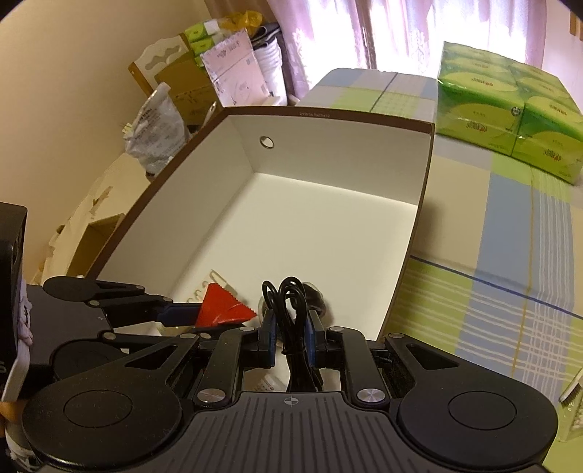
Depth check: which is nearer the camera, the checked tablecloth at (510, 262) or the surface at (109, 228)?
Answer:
checked tablecloth at (510, 262)
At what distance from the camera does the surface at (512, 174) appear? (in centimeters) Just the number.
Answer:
27.2
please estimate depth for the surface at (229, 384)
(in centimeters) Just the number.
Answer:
6.0
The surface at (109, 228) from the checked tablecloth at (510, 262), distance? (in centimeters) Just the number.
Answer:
97.1
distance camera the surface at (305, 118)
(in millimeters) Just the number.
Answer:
261
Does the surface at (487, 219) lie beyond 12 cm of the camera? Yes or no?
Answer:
yes
